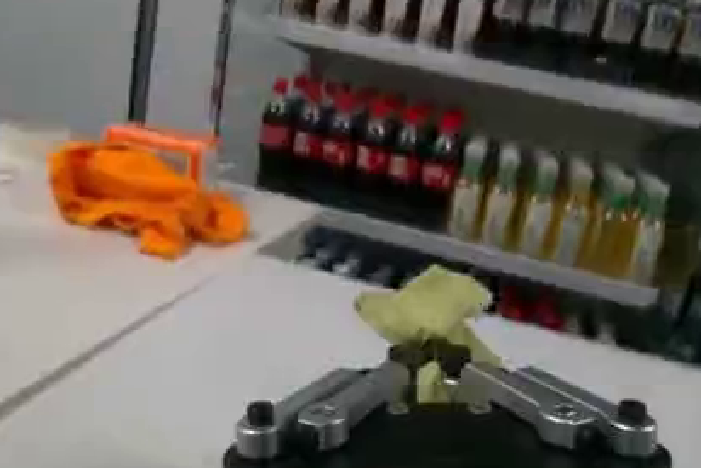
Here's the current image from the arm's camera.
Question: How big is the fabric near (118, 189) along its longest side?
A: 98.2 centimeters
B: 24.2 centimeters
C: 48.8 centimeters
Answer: B: 24.2 centimeters

